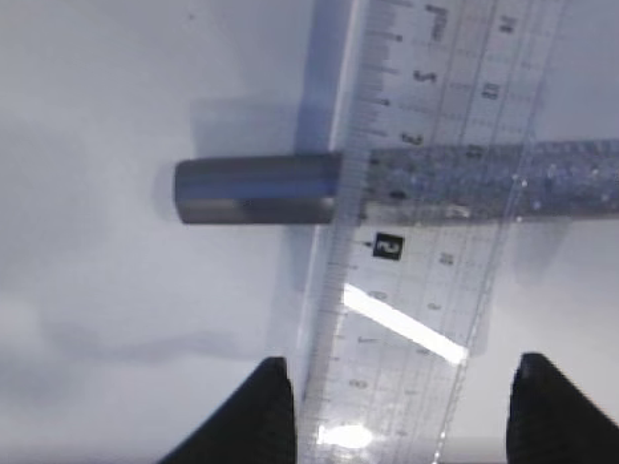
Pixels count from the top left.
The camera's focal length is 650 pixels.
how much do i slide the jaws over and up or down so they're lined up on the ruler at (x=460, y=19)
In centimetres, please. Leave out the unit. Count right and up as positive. +1.0, +6.2
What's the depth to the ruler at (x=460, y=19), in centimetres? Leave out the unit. 9.8
